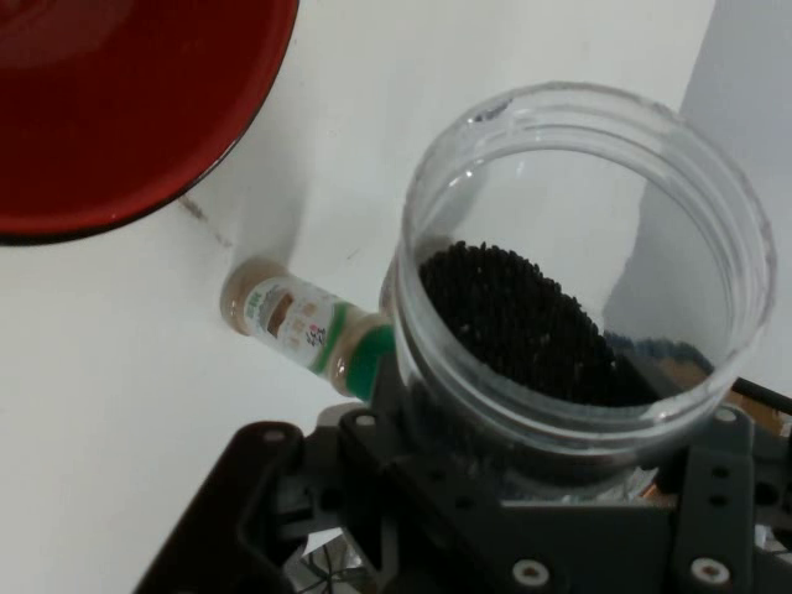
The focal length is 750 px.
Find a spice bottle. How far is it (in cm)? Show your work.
Location: (339, 340)
Endpoints: (289, 356), (322, 290)
Span in pixels = √((322 - 289)² + (356 - 290)²) = 74 px
Actual span ≈ 3.2 cm
Depth = focal length × actual span / span in pixels = 750 × 3.2 / 74 = 32.4 cm
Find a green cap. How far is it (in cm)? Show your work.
Location: (378, 343)
Endpoints: (352, 394), (386, 325)
Span in pixels = √((386 - 352)² + (394 - 325)²) = 77 px
Actual span ≈ 3.1 cm
Depth = focal length × actual span / span in pixels = 750 × 3.1 / 77 = 30.2 cm
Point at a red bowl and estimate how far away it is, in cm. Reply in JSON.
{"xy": [128, 95], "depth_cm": 23.5}
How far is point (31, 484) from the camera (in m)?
0.300
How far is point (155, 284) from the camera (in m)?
0.311
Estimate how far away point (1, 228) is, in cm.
18.8
